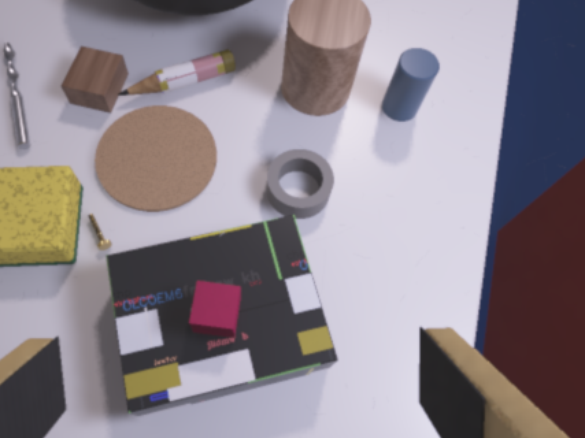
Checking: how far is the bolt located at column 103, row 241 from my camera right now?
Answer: About 34cm.
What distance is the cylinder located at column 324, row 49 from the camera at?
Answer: About 34cm.
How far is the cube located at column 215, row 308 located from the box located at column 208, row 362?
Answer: About 3cm.
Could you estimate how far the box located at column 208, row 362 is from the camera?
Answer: About 28cm.
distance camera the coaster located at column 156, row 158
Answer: About 37cm.
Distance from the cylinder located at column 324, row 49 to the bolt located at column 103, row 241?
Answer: About 20cm.
